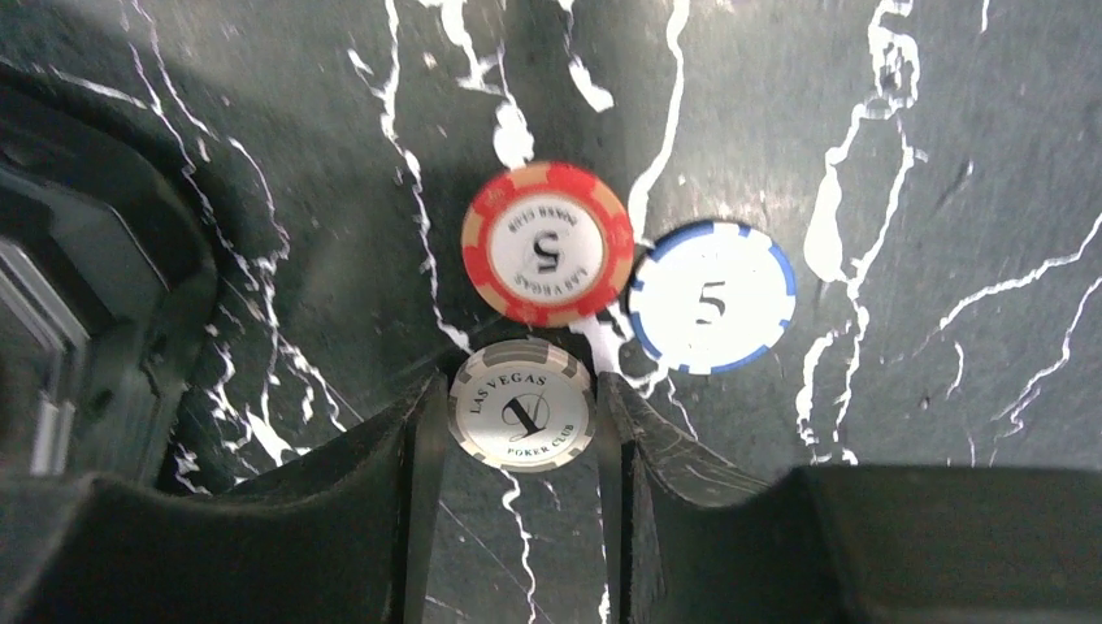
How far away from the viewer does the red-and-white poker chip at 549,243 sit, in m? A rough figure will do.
0.13 meters or so.
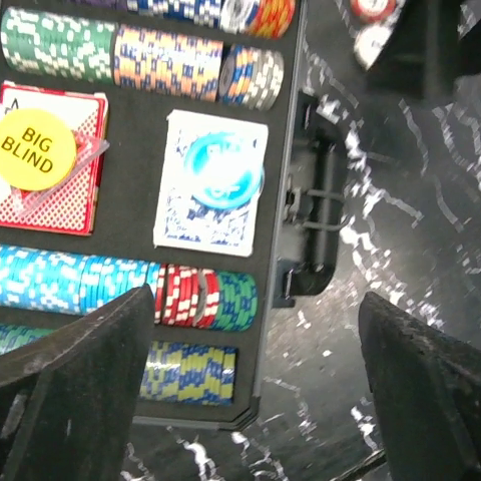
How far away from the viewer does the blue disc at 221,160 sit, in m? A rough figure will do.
0.28 meters or so.
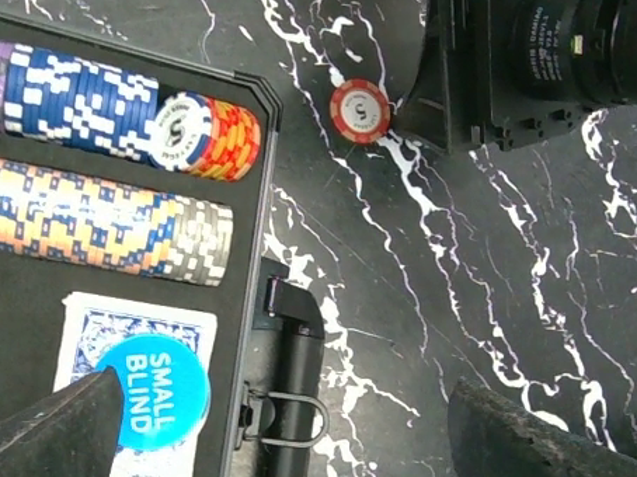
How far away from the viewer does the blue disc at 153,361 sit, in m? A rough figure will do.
0.26 meters or so.
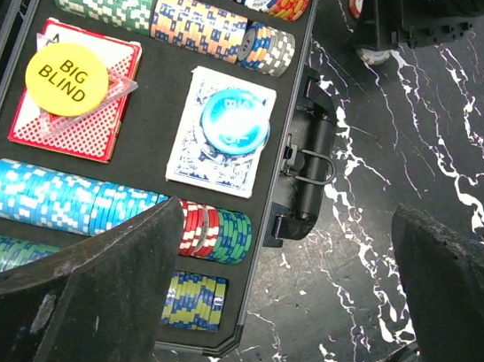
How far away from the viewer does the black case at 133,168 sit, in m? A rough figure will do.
0.28 meters or so.
